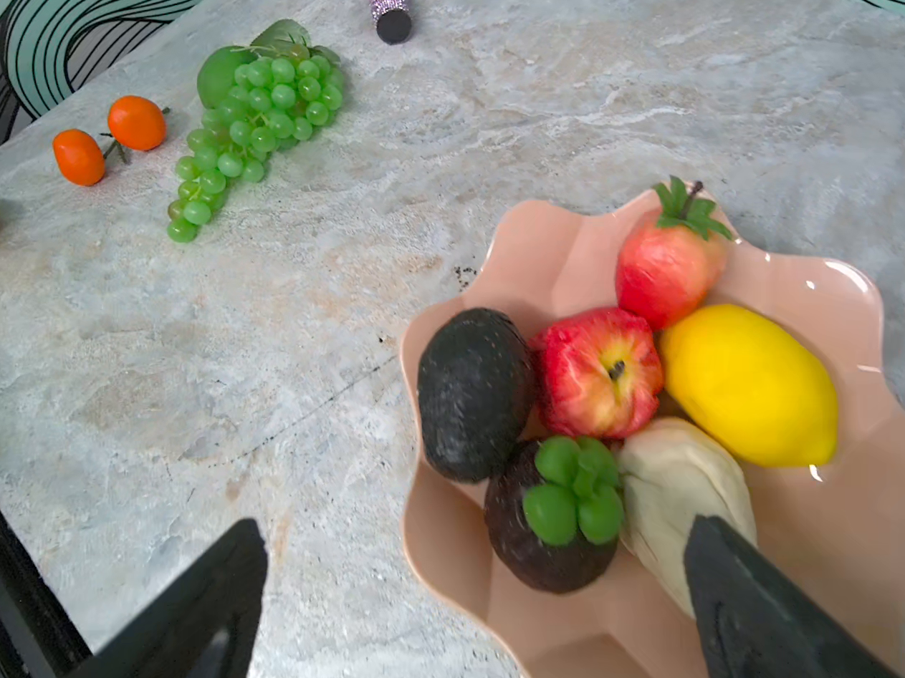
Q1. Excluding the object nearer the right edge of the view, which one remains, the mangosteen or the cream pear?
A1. the mangosteen

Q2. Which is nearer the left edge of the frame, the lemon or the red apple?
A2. the red apple

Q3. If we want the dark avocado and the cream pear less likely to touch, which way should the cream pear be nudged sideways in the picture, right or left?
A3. right

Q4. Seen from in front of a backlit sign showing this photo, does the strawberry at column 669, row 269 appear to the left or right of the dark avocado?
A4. right

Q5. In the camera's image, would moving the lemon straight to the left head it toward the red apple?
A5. yes

